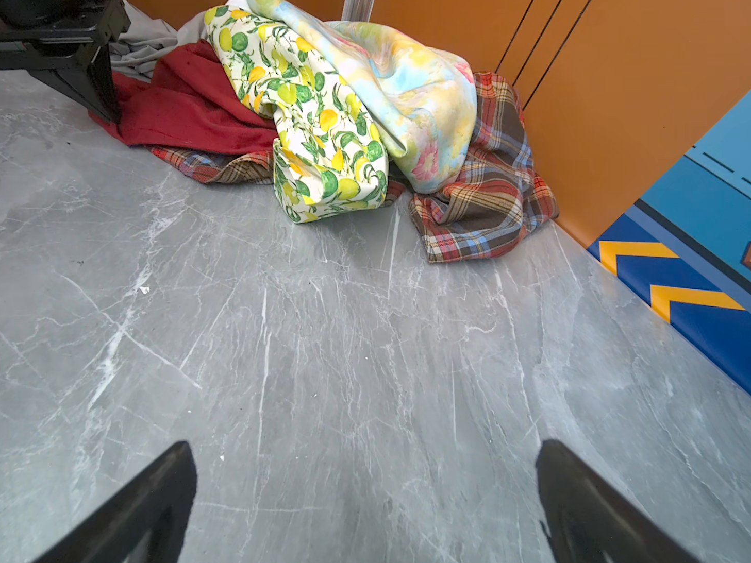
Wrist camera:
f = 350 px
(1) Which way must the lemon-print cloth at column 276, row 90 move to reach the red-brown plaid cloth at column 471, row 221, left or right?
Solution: Right.
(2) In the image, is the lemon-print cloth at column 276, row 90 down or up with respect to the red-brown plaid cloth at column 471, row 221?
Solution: Up.
